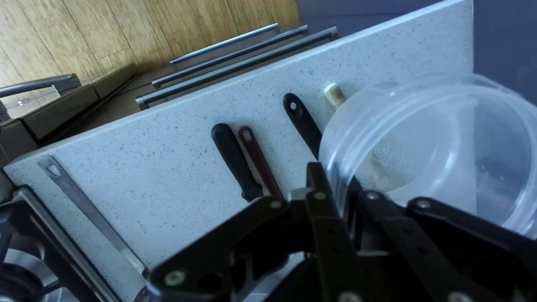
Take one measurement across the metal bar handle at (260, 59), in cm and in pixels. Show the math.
Physical span ≈ 32.8 cm
Opposite edges: (138, 104), (337, 32)
Apparent span = √((337 - 138)² + (104 - 32)²) = 212 px
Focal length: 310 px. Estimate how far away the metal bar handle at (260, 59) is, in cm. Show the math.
Depth = focal length · physical span / apparent span = 310 · 32.8 / 212 = 48.0 cm
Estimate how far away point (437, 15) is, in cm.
43.0
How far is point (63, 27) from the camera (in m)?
1.128
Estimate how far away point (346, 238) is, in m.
0.094
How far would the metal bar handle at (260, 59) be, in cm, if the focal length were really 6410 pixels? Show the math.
Depth = focal length · physical span / apparent span = 6410 · 32.8 / 212 = 991.7 cm
